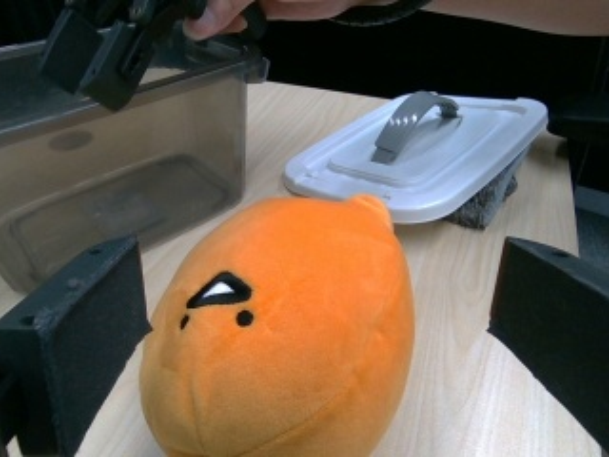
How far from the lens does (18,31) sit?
180.2 centimetres

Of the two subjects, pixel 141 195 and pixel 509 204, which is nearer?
pixel 141 195

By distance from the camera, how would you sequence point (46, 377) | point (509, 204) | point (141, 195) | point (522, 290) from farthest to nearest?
point (509, 204), point (141, 195), point (522, 290), point (46, 377)

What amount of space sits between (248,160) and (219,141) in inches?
4.42

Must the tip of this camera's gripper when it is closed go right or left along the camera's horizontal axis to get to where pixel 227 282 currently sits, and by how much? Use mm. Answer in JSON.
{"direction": "left", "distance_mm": 30}

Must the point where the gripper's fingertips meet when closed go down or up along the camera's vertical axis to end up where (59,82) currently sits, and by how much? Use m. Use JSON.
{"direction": "up", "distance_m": 0.091}

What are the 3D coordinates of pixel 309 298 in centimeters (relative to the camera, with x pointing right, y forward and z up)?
(0.1, 13.4, -2.2)

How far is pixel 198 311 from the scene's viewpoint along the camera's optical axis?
135 mm

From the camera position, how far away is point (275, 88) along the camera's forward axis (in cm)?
57.5

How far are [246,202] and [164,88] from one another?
0.472 feet

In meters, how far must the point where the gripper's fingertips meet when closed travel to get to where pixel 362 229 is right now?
0.055

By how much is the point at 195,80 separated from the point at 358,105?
31.1 centimetres

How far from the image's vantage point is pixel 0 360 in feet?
0.189

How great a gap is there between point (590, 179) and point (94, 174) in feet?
4.842

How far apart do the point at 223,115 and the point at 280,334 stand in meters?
0.215

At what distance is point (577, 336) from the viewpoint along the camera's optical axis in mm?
76

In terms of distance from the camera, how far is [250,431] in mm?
117

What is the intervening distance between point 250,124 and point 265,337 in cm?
39.8

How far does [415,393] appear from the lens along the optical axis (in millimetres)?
234

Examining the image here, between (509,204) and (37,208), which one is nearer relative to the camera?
(37,208)

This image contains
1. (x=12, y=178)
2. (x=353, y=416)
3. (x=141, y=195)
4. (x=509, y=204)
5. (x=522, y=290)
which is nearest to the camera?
(x=522, y=290)

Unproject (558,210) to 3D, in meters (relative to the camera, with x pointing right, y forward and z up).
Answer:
(0.216, 0.362, 0.015)

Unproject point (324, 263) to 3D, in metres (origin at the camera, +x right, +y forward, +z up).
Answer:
(0.007, 0.146, -0.012)

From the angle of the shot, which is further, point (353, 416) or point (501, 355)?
point (501, 355)

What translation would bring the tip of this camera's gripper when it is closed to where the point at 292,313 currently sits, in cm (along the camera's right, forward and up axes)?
(-0.7, 1.6, -1.9)

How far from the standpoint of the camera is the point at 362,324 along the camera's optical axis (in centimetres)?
13.7

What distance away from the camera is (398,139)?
37.8 cm
